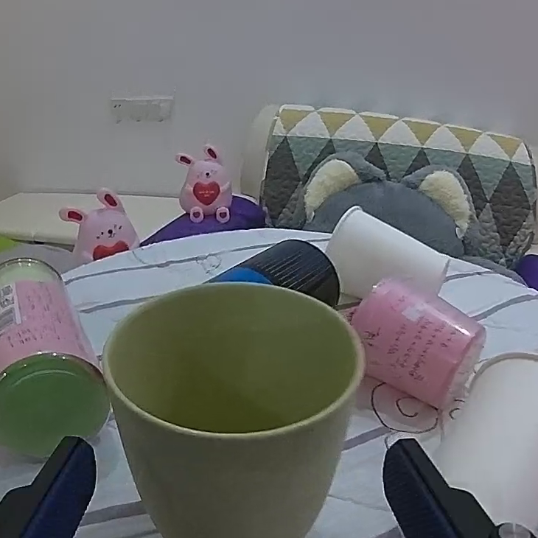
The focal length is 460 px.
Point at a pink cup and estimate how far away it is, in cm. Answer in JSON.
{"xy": [422, 345], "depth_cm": 23.0}
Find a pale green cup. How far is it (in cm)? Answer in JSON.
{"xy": [234, 385], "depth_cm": 18.0}
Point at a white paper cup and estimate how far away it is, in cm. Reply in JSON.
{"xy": [521, 432], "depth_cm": 15.2}
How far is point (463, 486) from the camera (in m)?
0.141
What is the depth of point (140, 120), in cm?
132.6
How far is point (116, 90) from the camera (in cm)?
129.3
